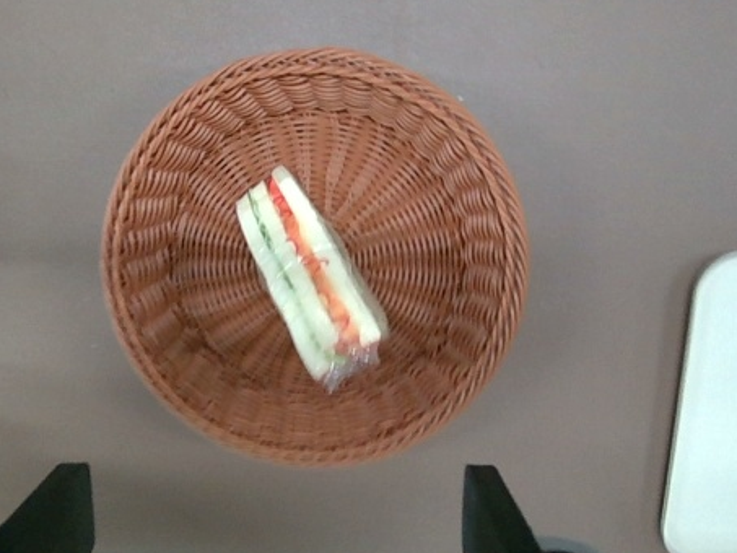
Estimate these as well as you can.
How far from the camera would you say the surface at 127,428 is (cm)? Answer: I'd say 51.0 cm.
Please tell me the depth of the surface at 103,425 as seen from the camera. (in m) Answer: Looks like 0.509 m.
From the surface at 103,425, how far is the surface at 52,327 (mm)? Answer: The distance is about 91 mm.
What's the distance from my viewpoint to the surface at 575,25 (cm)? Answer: Around 45.8 cm.
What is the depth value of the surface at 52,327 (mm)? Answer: Roughly 489 mm from the viewpoint.
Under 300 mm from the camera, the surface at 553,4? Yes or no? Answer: no
